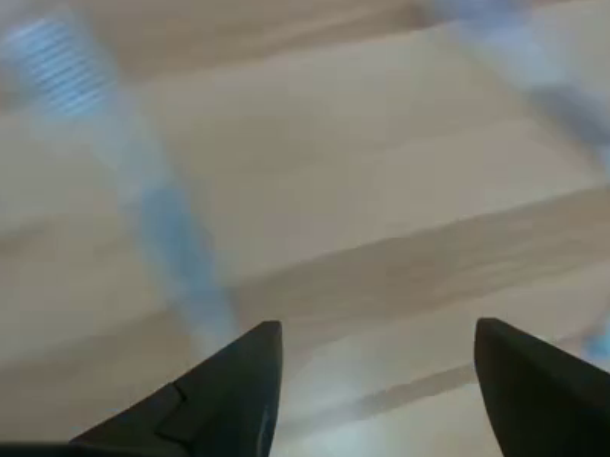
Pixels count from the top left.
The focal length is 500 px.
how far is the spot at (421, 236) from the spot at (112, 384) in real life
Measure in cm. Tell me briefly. Around 16.1 centimetres, point to point.
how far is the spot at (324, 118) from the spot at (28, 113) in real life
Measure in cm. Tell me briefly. Around 10.8 centimetres, point to point.
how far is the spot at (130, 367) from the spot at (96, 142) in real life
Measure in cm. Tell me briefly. Around 10.5 centimetres, point to point.
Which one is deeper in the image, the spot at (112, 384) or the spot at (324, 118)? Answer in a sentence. I'd go with the spot at (112, 384).
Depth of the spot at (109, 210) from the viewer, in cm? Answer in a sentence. The camera is 20.2 centimetres from the spot at (109, 210).
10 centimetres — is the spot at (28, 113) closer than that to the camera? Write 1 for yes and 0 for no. 0
